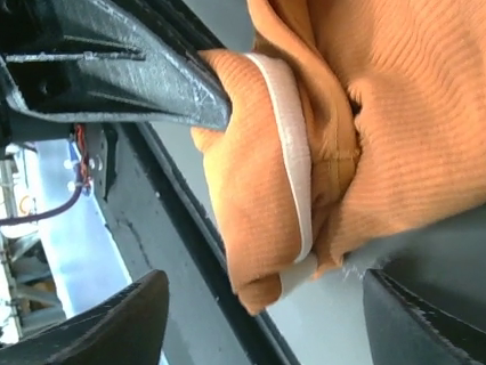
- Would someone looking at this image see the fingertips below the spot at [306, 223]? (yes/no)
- Yes
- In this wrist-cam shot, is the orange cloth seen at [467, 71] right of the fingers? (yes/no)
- Yes
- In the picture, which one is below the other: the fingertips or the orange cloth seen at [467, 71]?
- The fingertips
